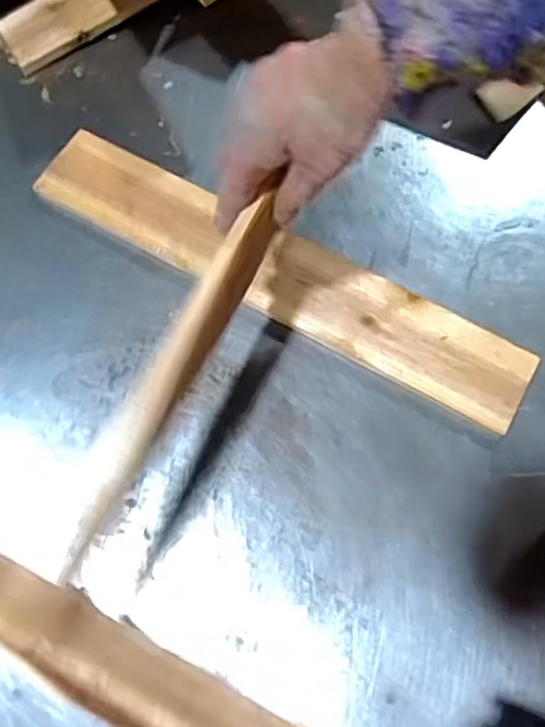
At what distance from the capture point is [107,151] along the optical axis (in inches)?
25.28

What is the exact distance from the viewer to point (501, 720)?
1.736ft

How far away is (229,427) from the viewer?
585 millimetres

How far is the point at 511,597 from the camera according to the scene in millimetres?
554

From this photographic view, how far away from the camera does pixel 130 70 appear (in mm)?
693

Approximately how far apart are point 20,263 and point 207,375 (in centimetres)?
21.5

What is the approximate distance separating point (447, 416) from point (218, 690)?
279 millimetres

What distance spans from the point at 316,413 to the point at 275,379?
0.046 meters

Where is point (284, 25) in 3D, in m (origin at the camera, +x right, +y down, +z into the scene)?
(0.013, -0.378, 0.725)

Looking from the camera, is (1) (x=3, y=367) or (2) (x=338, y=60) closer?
(2) (x=338, y=60)

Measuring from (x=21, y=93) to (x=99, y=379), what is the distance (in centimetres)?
32.8

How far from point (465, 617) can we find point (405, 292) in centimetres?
26.7

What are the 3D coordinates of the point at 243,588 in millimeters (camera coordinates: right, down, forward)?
(-23, 174, 550)

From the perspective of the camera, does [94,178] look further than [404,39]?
Yes

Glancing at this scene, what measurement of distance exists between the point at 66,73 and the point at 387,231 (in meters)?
0.374

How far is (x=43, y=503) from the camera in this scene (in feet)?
1.848

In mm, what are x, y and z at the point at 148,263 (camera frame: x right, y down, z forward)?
(-119, -97, 640)

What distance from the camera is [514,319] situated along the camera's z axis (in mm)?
610

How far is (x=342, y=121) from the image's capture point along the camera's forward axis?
39.5 cm

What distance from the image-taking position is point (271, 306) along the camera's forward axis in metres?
0.602

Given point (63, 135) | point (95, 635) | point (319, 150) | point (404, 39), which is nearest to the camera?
point (404, 39)

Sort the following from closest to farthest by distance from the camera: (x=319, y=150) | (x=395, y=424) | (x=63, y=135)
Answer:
(x=319, y=150), (x=395, y=424), (x=63, y=135)

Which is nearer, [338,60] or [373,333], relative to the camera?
[338,60]
